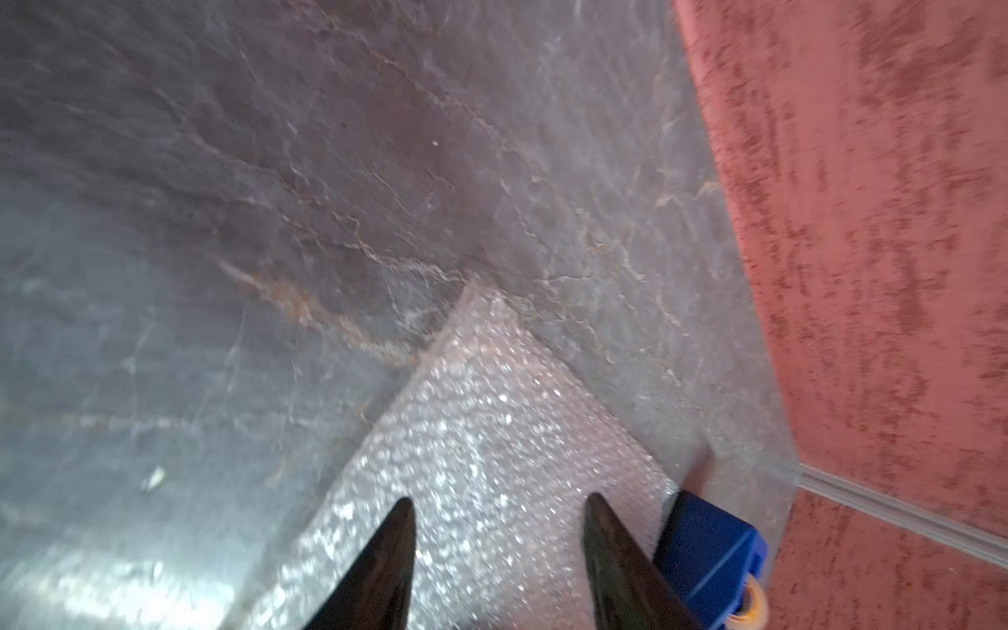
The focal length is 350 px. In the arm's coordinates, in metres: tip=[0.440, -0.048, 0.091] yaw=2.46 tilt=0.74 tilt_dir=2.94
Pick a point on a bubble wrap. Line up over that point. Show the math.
Bubble wrap: at (495, 440)
Going straight down, the gripper lands at: (388, 410)
Offset right in the picture ≈ 0.060 m
Offset up in the picture ≈ -0.033 m
Picture right, in the arm's axes = (cos(yaw), sin(yaw)) = (cos(2.46), sin(2.46)) = (-0.777, 0.630)
Picture up, in the arm's axes = (-sin(yaw), cos(yaw)) = (-0.630, -0.777)
Move = offset right × picture right + offset up × picture up = 0.060 × (-0.777, 0.630) + (-0.033) × (-0.630, -0.777) = (-0.026, 0.063) m
New position = tip + move = (0.440, -0.048) + (-0.026, 0.063) = (0.414, 0.015) m
Distance to move = √((-0.026)² + 0.063²) = 0.068 m
Lined up before the move (within 0.02 m)? 0.068 ≥ 0.02, so no
